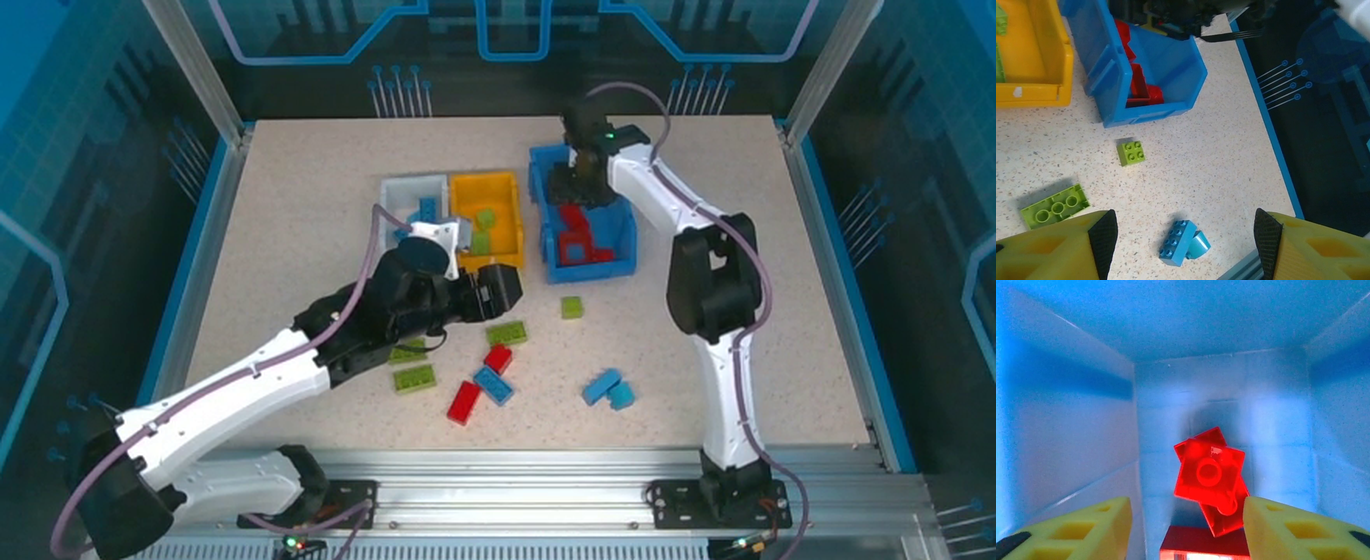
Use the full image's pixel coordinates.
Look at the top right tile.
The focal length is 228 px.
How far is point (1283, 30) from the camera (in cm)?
67.3
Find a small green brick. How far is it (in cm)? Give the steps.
Location: (1131, 153)
Endpoints: (1118, 156), (1143, 149)
Size in pixels = √((1143 − 1118)² + (156 − 149)²) = 26 px
True size ≈ 3.7 cm
Depth = focal length × true size ÷ size in pixels = 228 × 3.7 ÷ 26 = 32.4 cm
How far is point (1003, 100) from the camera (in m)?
0.24
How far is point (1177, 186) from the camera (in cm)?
39.2
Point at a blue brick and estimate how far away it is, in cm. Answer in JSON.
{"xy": [1178, 244], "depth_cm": 32.2}
